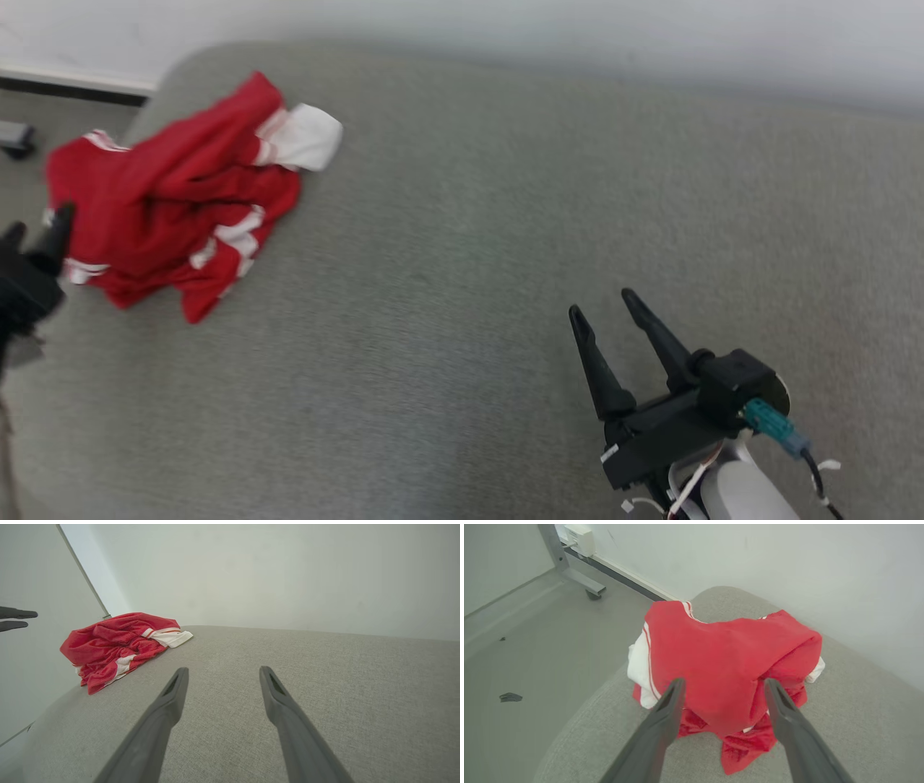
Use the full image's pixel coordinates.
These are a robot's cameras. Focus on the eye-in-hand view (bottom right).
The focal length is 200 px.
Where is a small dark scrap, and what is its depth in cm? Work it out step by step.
Pixel: (511, 698)
Edges: (499, 698), (521, 696)
Apparent span = √((521 - 499)² + (698 - 696)²) = 22 px
Actual span ≈ 5.9 cm
Distance = focal length × actual span / apparent span = 200 × 5.9 / 22 = 53.6 cm
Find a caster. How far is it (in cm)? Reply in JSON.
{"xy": [593, 595], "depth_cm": 73.6}
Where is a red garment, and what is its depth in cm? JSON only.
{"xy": [721, 665], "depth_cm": 17.8}
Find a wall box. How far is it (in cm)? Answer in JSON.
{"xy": [580, 538], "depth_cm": 69.9}
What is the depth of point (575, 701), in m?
0.542
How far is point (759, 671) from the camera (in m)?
0.168
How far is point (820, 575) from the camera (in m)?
0.477
